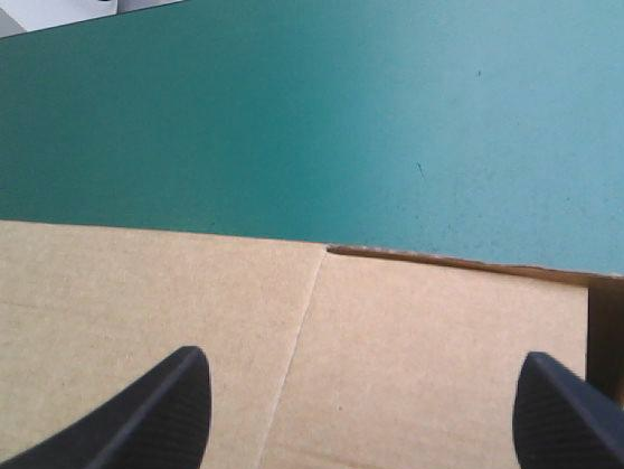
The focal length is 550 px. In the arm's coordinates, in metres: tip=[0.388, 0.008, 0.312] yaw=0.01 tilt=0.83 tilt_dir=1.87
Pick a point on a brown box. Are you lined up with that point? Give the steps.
Brown box: at (366, 364)
Where the gripper would land if lowered vertically: (404, 414)
Gap right in the picture ~ -0.012 m
Gap up in the picture ~ 0.015 m
Picture right, in the arm's axes = (cos(yaw), sin(yaw)) = (cos(0.01), sin(0.01)) = (1.000, 0.010)
Picture up, in the arm's axes = (-sin(yaw), cos(yaw)) = (-0.010, 1.000)
Move = gap right * picture right + gap up * picture up = -0.012 * (1.000, 0.010) + 0.015 * (-0.010, 1.000) = (-0.012, 0.015) m
Target = tip + move = (0.388, 0.008) + (-0.012, 0.015) = (0.376, 0.023) m
Distance to move = sqrt((-0.012)**2 + 0.015**2) = 0.019 m
Lined up (within 0.02 m)? 0.019 < 0.02, so yes
